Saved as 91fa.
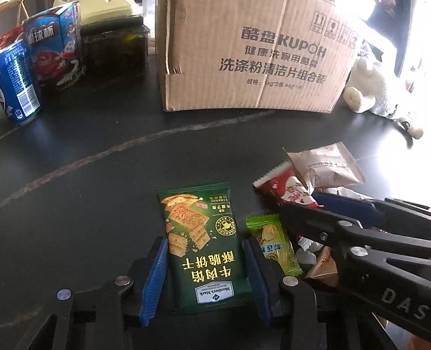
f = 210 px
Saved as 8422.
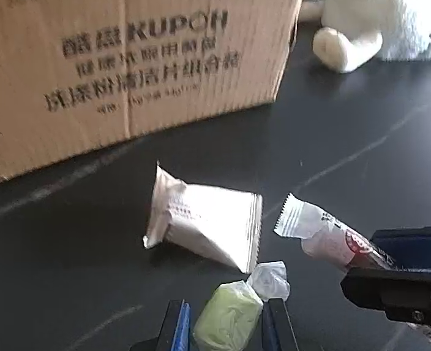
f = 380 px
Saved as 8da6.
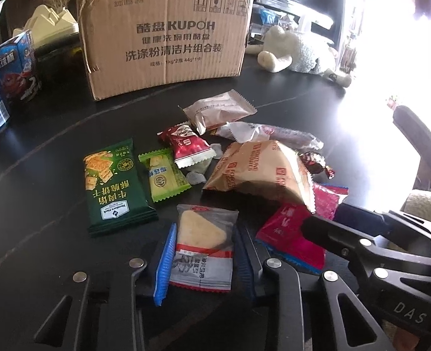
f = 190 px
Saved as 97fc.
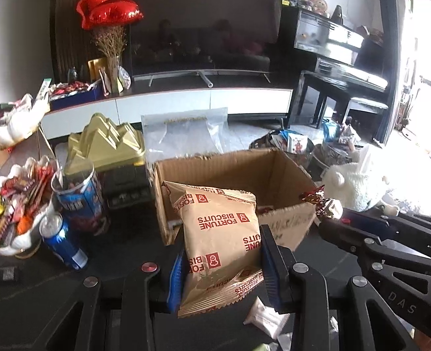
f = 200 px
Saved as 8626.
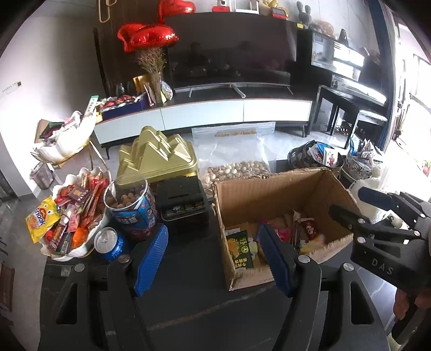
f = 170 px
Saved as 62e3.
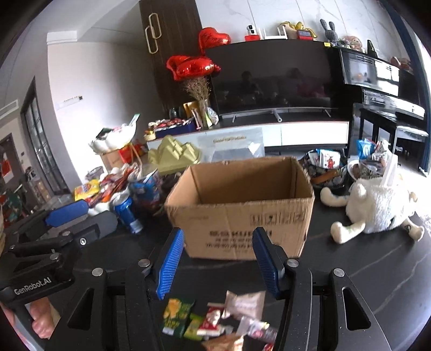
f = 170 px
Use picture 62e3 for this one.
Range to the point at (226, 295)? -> Around 239 millimetres.
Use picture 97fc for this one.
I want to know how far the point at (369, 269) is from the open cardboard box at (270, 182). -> Looks like 343 millimetres.
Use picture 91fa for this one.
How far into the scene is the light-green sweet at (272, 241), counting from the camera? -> It's about 122 millimetres away.
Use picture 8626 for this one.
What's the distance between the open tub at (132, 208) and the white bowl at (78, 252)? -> About 161 millimetres.
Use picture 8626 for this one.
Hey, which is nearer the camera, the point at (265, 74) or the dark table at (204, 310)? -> Closer: the dark table at (204, 310)
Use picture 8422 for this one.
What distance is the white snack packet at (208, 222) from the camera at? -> About 198 millimetres.
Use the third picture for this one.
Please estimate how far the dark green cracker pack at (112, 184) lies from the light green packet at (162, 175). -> I'd say 41 millimetres.
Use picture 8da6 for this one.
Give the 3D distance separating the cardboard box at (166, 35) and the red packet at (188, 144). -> They're about 156 millimetres apart.
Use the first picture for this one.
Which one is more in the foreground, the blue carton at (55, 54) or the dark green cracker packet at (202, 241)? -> The dark green cracker packet is in front.
